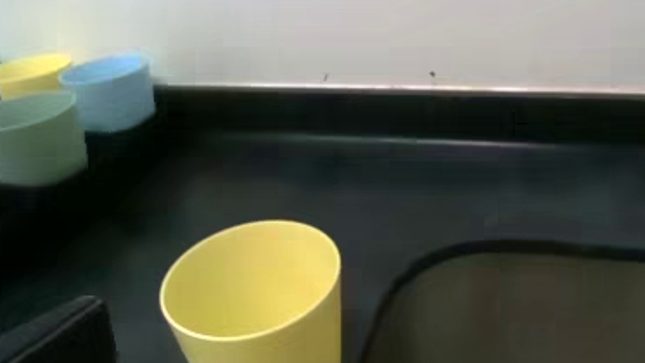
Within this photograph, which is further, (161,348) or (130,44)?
(130,44)

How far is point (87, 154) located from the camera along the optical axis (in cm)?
48.1

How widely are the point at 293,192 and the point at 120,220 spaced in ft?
0.441

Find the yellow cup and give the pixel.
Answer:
(255,318)

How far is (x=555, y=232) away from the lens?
368mm

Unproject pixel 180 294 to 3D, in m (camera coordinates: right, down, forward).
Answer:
(-0.060, 0.048, 0.255)

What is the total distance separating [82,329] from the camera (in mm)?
96

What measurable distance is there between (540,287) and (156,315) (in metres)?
0.234

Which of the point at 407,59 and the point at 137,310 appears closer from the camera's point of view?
the point at 137,310

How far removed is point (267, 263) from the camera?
0.928ft

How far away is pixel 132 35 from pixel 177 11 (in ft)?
0.197

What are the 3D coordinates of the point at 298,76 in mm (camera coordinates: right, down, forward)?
(-21, -98, 529)

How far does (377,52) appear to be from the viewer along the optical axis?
49.1cm

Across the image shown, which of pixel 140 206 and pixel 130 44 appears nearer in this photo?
pixel 140 206

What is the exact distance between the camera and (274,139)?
1.785 feet

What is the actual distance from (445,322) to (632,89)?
0.263 meters

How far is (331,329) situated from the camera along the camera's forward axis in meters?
0.244

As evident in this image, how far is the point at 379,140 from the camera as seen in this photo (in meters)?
0.511
